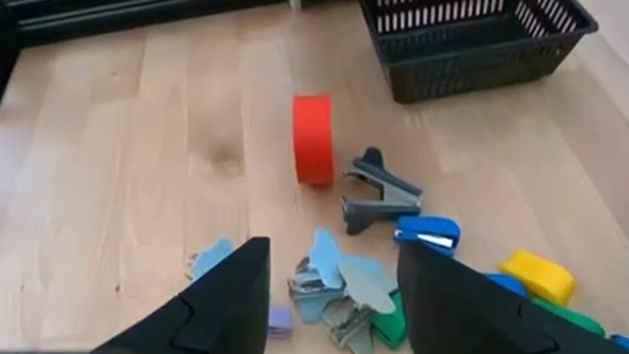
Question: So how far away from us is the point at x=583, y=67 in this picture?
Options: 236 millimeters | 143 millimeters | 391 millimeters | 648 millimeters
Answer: 391 millimeters

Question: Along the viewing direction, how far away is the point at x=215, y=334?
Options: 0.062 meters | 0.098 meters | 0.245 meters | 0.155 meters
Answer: 0.062 meters

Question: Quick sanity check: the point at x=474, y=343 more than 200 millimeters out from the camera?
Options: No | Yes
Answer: No

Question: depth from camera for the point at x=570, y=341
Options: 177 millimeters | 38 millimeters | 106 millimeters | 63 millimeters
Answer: 63 millimeters

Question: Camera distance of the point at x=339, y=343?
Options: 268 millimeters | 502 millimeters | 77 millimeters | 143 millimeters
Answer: 268 millimeters

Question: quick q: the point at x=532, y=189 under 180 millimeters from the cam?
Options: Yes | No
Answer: No

